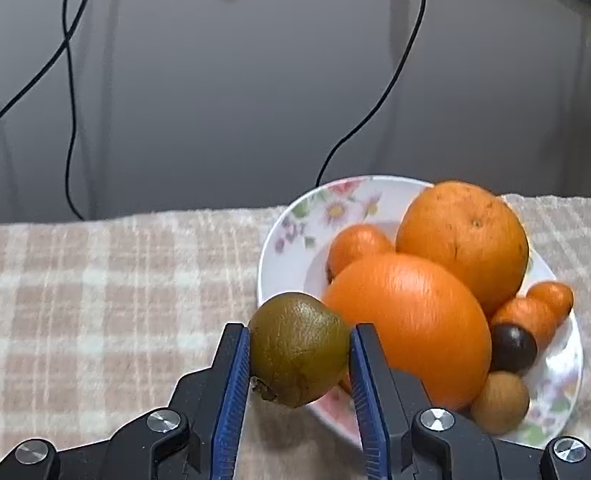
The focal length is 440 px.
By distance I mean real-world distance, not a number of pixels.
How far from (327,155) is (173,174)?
158 mm

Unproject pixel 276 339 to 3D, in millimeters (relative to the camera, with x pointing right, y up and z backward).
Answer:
(-5, -27, -117)

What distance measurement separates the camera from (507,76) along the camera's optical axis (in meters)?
0.43

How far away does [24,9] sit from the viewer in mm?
261

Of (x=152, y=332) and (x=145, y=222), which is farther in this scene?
(x=145, y=222)

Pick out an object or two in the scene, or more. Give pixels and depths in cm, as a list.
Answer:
- dark fruit [512, 347]: 16.8 cm
- flowered plate [302, 220]: 23.0 cm
- curved white wall [201, 69]: 34.8 cm
- brown-green kiwi [299, 347]: 11.5 cm

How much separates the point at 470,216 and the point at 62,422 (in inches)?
8.26

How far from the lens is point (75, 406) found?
16.4 cm

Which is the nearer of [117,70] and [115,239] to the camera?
[115,239]

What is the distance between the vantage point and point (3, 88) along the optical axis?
0.986 feet

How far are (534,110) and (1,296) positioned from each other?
0.56 meters

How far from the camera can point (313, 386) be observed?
11.8 centimetres

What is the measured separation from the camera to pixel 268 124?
16.04 inches

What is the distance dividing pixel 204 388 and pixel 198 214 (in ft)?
0.60

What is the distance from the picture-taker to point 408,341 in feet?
0.50

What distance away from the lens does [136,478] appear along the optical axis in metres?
0.06

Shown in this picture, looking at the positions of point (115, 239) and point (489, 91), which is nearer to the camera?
point (115, 239)

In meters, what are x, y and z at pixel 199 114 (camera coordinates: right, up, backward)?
(-0.087, 0.112, -0.380)
